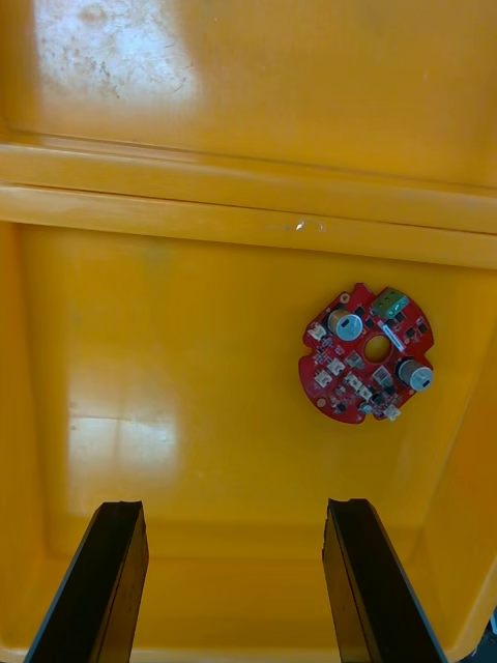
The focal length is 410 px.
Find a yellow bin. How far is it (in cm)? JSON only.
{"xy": [168, 226], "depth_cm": 16.9}
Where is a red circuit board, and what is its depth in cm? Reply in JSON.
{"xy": [323, 376], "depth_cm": 25.5}
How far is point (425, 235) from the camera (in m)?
0.176
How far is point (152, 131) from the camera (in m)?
0.213
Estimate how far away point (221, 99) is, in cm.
21.0
